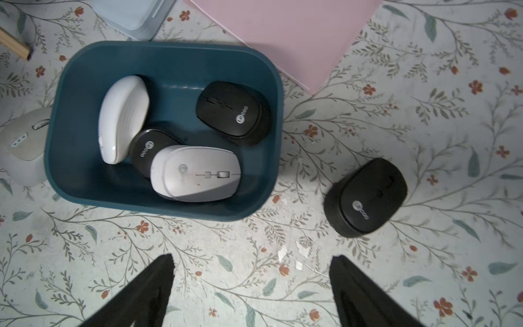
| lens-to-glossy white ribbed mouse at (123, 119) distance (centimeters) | 21 |
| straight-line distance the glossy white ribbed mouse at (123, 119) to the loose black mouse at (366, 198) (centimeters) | 29 |
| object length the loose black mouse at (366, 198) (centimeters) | 10 |
